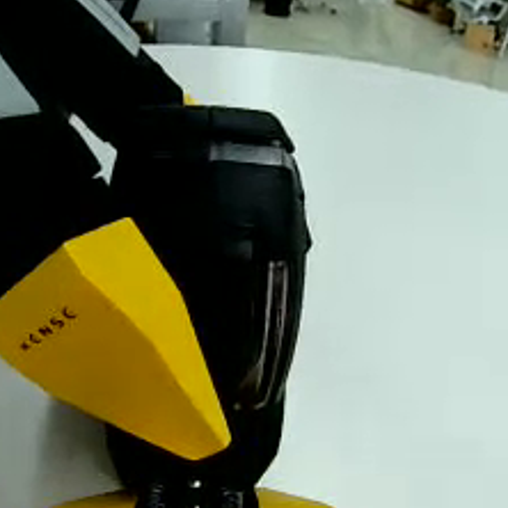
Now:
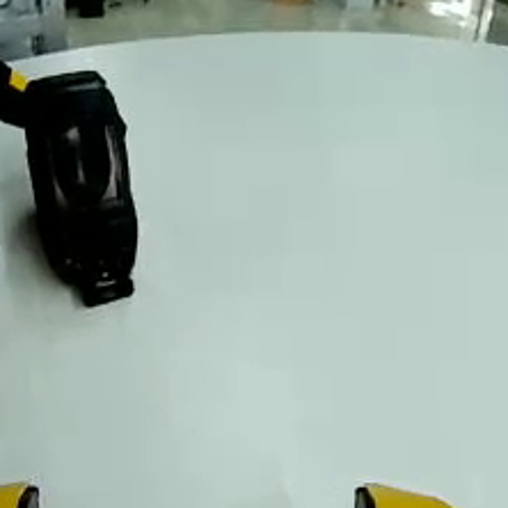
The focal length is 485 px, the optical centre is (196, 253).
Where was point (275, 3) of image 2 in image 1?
[461, 47]
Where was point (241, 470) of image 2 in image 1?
out of view
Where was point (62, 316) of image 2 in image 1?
out of view
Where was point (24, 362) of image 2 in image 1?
out of view
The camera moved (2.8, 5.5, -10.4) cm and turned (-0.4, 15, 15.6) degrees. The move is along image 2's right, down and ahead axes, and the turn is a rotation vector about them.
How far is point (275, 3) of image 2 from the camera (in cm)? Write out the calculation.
In image 1: (461, 47)
Lens distortion: too large to triangulate
Depth ≈ 399.8 cm
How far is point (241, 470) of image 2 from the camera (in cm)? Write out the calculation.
In image 1: out of view, so can't triangulate
Depth ≈ 15.6 cm
